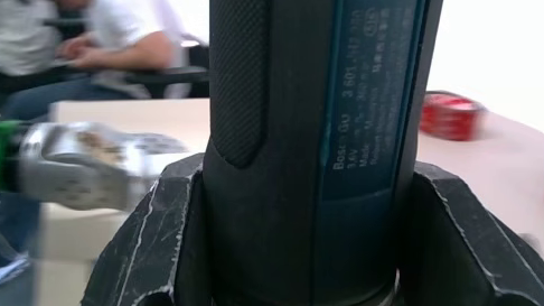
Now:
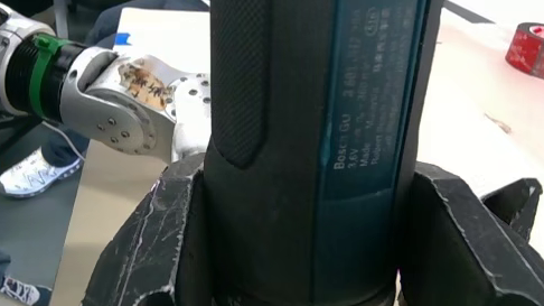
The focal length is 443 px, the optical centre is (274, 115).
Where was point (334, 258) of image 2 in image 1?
on the gripper
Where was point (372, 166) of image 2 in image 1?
on the gripper
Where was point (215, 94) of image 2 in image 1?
on the gripper
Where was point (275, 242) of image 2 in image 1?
on the gripper
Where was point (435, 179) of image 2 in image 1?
on the gripper
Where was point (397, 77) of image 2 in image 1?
on the gripper
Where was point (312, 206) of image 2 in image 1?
on the gripper
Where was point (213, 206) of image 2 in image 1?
on the gripper
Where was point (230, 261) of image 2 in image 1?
on the gripper
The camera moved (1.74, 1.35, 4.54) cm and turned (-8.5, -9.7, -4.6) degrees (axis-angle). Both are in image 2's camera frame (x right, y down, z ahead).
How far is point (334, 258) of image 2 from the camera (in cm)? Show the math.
Same point in image 1: it moves with the camera, so can't triangulate
Depth by eye ≈ 7.0 cm
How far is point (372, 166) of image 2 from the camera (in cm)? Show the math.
Same point in image 1: it moves with the camera, so can't triangulate
Depth by eye ≈ 6.6 cm
